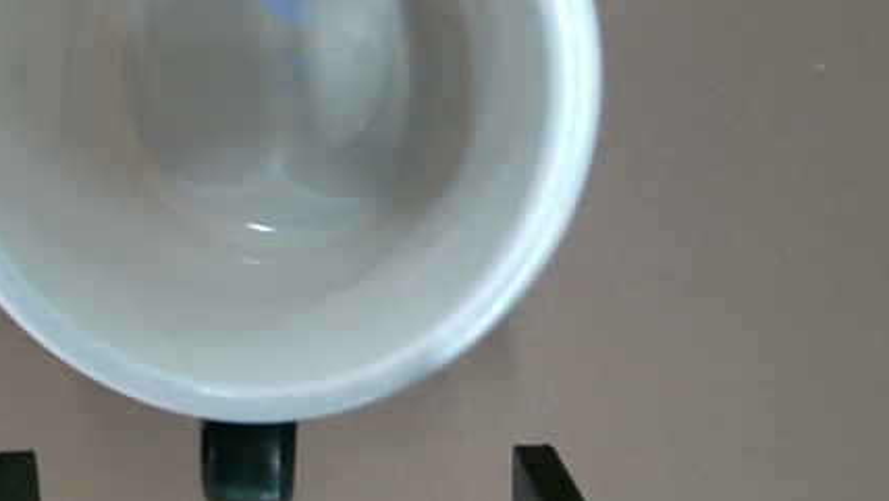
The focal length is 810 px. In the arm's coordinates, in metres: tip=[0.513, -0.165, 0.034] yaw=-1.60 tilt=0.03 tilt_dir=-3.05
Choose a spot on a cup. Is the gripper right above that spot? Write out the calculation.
Cup: pixel (254, 30)
Where the gripper would land: (278, 460)
Gap right in the picture ≈ -0.006 m
Gap up in the picture ≈ 0.088 m
Picture right, in the arm's axes = (cos(yaw), sin(yaw)) = (cos(-1.60), sin(-1.60)) = (-0.029, -1.000)
Picture up, in the arm's axes = (-sin(yaw), cos(yaw)) = (1.000, -0.029)
Move = gap right × picture right + gap up × picture up = -0.006 × (-0.029, -1.000) + 0.088 × (1.000, -0.029) = (0.088, 0.003) m
Target = tip + move = (0.513, -0.165) + (0.088, 0.003) = (0.601, -0.162) m
Length of the move = √(0.088² + 0.003²) = 0.088 m
Lined up (within 0.02 m)? 0.088 ≥ 0.02, so no
